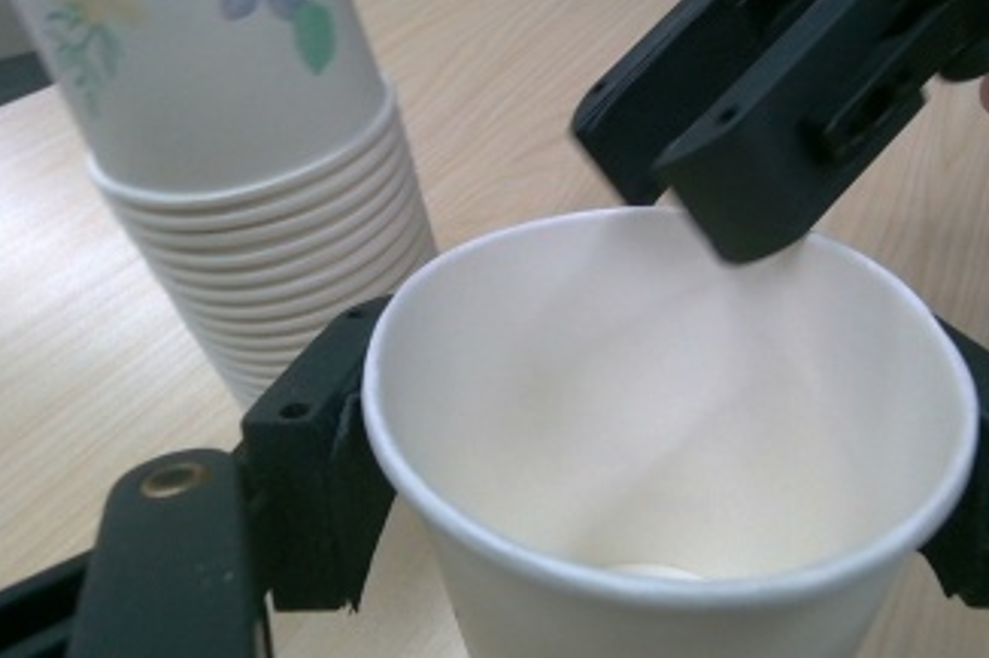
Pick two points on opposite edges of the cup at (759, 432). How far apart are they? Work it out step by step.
Real span ≈ 5.9 cm
Endpoints: (368, 432), (978, 432)
Span in the image = 978 - 368 = 610 px
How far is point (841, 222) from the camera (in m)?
0.281
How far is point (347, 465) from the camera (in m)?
0.071
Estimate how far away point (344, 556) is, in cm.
7.2
